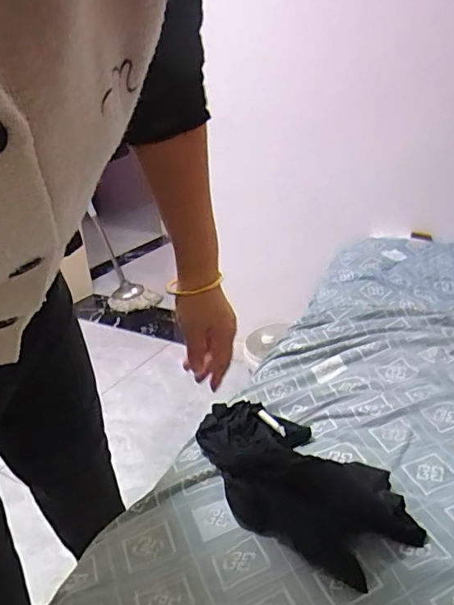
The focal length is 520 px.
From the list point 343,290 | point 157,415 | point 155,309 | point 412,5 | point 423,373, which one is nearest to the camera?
point 423,373

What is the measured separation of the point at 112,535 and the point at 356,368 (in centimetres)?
49.6

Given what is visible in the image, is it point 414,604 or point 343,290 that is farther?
point 343,290

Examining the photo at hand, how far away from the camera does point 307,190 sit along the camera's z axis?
173.2 centimetres

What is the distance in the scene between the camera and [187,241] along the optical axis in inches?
20.76

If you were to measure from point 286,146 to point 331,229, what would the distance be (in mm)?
397

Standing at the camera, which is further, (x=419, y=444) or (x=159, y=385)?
(x=159, y=385)

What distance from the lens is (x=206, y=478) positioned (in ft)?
2.387

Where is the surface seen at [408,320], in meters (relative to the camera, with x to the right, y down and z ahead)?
(0.368, 0.037, 1.048)

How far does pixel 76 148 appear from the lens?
247 mm

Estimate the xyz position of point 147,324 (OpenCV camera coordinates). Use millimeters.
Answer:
(-359, 98, 2333)

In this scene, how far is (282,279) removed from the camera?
65.27 inches

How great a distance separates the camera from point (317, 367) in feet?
3.079

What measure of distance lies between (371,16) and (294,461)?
4.656 feet

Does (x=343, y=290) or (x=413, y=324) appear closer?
(x=413, y=324)

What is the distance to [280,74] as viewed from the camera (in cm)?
180.8

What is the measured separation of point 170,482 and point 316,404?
0.892 ft

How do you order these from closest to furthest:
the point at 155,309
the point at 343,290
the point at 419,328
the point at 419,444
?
1. the point at 419,444
2. the point at 419,328
3. the point at 343,290
4. the point at 155,309

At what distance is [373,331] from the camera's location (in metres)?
1.011

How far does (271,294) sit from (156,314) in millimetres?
945

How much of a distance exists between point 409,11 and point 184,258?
4.269 ft

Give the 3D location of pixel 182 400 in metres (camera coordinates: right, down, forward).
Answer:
(-0.149, 0.332, 1.749)

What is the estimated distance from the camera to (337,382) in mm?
896
